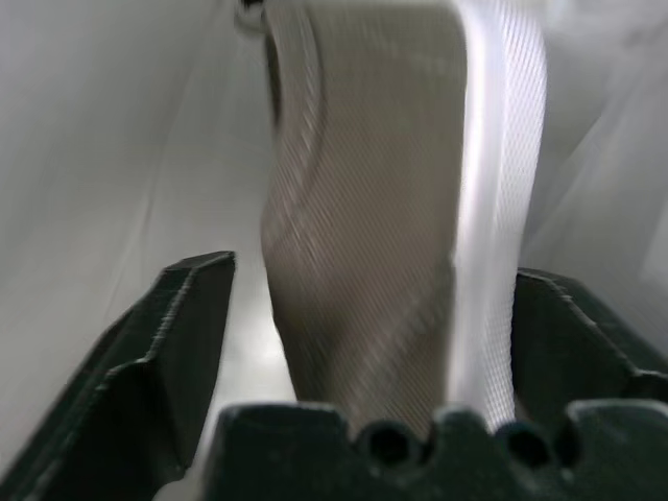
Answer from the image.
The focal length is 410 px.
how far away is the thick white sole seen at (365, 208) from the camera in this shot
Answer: It's about 8.0 cm away.
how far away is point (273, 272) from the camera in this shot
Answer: It's about 9.0 cm away.
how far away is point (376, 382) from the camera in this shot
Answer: It's about 7.5 cm away.
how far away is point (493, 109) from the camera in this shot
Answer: It's about 7.0 cm away.
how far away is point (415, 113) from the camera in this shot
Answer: It's about 7.6 cm away.
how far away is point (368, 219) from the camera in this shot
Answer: It's about 8.0 cm away.
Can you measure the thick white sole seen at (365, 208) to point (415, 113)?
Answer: 2.0 cm or so.
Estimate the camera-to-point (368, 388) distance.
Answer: 7.5 cm, roughly.
